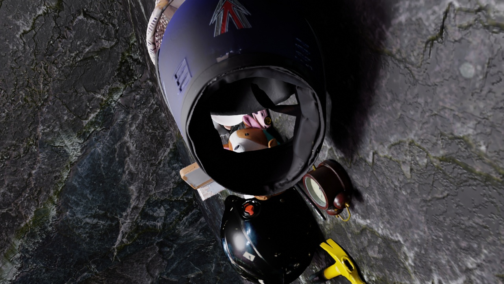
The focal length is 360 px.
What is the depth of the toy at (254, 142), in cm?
84.7
